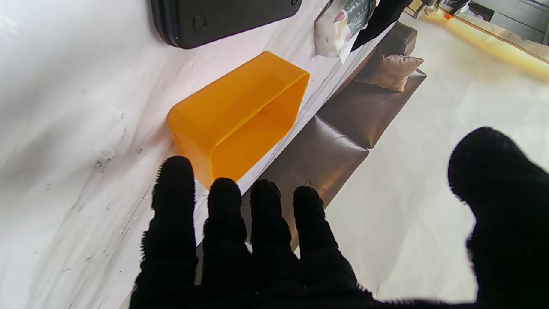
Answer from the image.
Find the depth of the box at x=231, y=111.
Options: 125mm | 220mm | 387mm
220mm
Need the camera-distance difference: point x=352, y=119 minus the tissue pack at x=339, y=25.
Options: 363mm | 197mm
363mm
Between point x=105, y=37 and point x=212, y=24, which is further from where the shot was taken?
Options: point x=105, y=37 | point x=212, y=24
point x=212, y=24
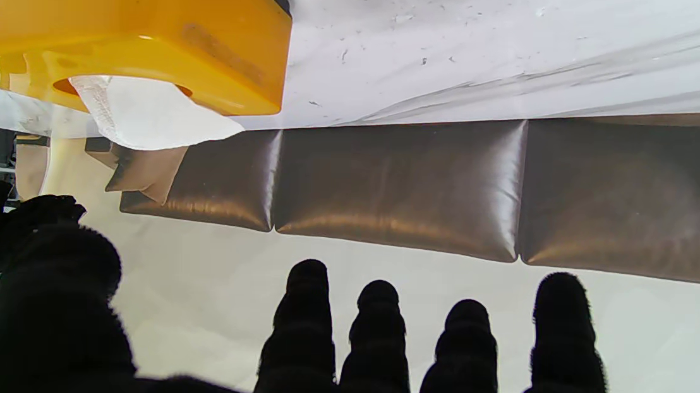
Find the depth of the sheet at x=145, y=113.
Options: 402mm | 212mm | 112mm
212mm
Need the camera-distance difference: point x=508, y=40 minus the box at x=158, y=28.
Options: 86mm | 248mm | 122mm | 174mm
122mm
Between point x=352, y=36 and point x=114, y=116, which is further from where the shot was taken?
Options: point x=114, y=116 | point x=352, y=36
point x=352, y=36
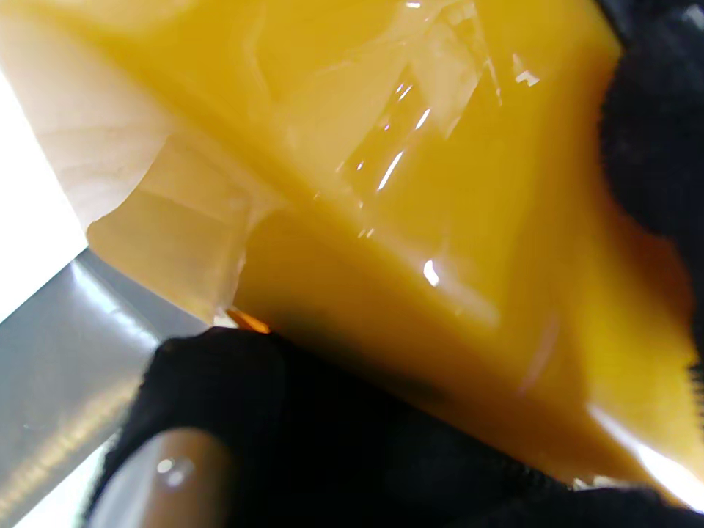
Find the depth of point x=36, y=494.
Options: 950mm | 228mm | 112mm | 466mm
466mm
Between point x=3, y=113 and point x=171, y=314, which is further from where the shot was taken?
Options: point x=171, y=314 | point x=3, y=113
point x=171, y=314
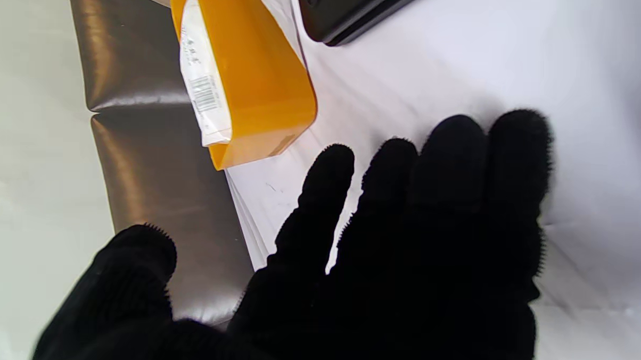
Find the depth of the box at x=254, y=83.
Options: 320mm | 182mm
182mm
Between point x=379, y=130 and point x=617, y=259, which is further from where the shot was taken?
Options: point x=617, y=259 | point x=379, y=130
point x=379, y=130
